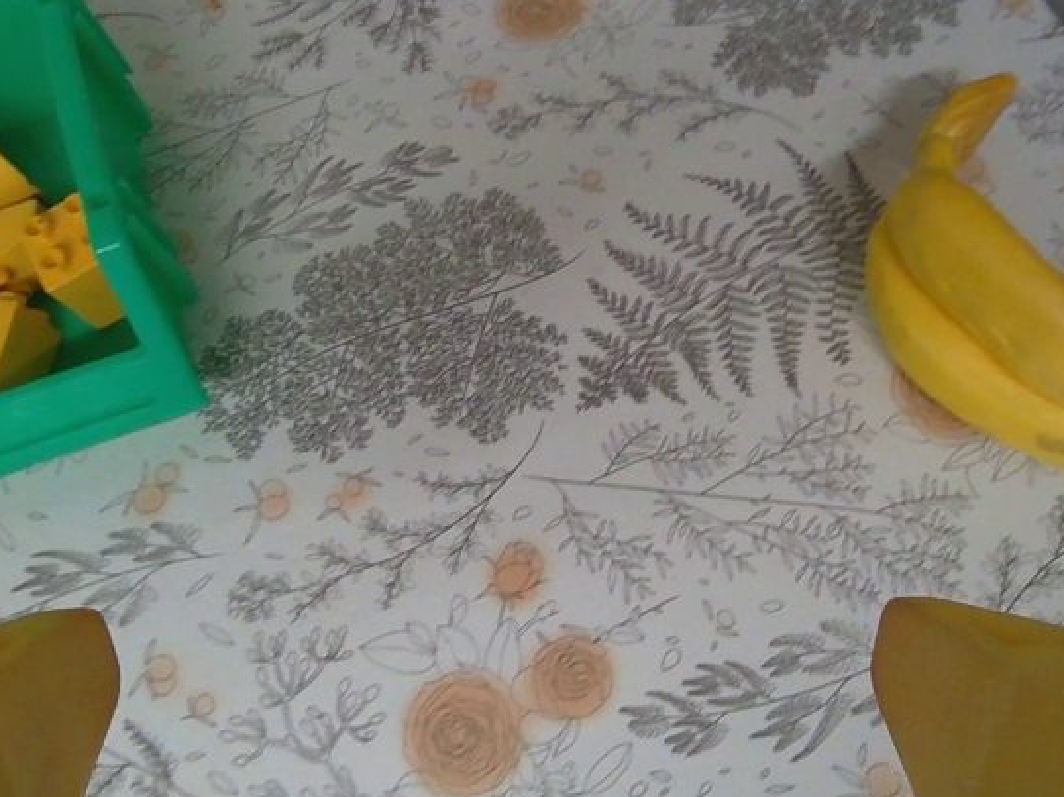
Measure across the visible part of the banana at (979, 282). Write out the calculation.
Real span ≈ 12.2 cm
Edge pixels: (921, 145), (1058, 466)
Span in pixels = √((1058 − 921)² + (466 − 145)²) = 349 px
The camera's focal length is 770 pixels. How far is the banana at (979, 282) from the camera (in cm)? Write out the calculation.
Distance from the camera = focal length × real span ÷ span in pixels = 770 × 12.2 ÷ 349 = 26.9 cm
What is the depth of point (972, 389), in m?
0.258
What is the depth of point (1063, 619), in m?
0.258
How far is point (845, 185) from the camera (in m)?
0.316
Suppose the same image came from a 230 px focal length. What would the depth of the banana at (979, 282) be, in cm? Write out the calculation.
Distance from the camera = focal length × real span ÷ span in pixels = 230 × 12.2 ÷ 349 = 8.0 cm
